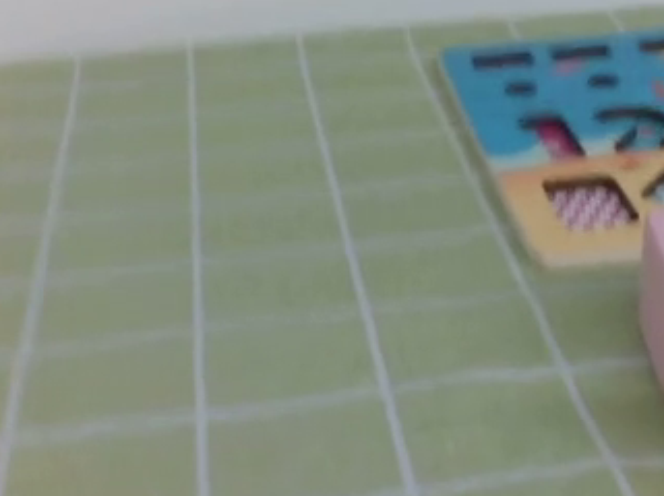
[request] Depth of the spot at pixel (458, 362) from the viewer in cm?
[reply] around 35.1 cm
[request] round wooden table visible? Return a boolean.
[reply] false
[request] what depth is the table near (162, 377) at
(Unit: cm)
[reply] around 35.5 cm
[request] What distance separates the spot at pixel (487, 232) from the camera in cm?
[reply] around 41.5 cm
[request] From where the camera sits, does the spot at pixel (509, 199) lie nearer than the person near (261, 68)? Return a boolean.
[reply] There isn't a person in this view.
